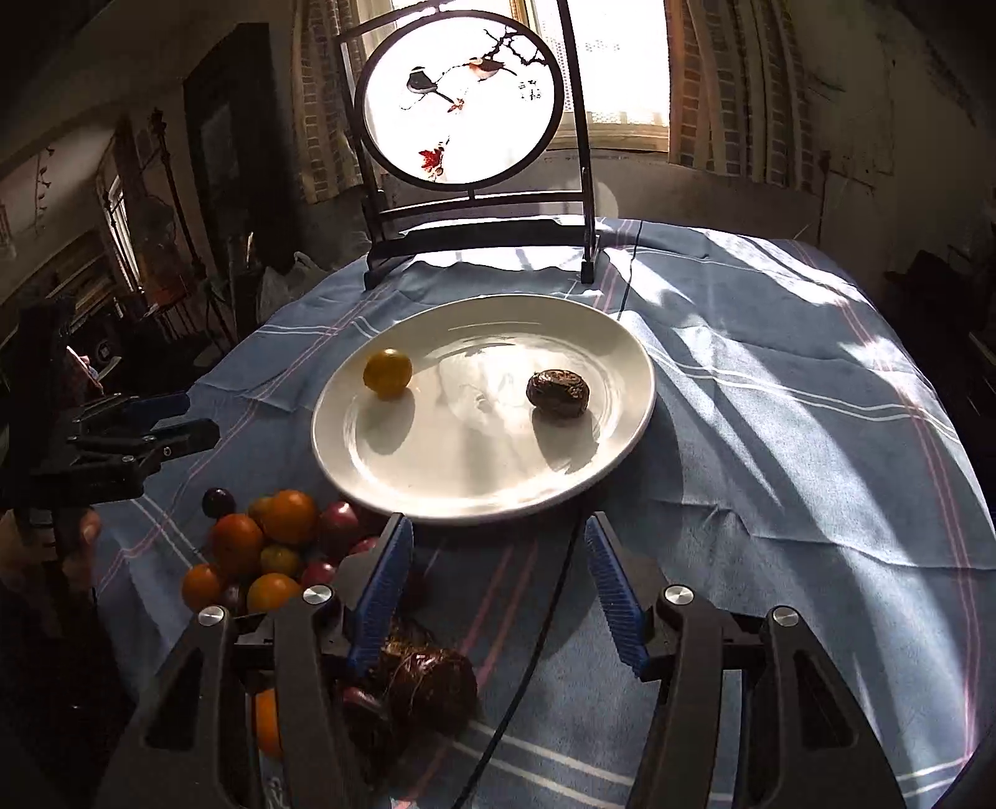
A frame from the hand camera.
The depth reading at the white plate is 26.3 cm.
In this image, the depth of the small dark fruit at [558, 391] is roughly 25.8 cm.
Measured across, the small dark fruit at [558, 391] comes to 4.4 cm.
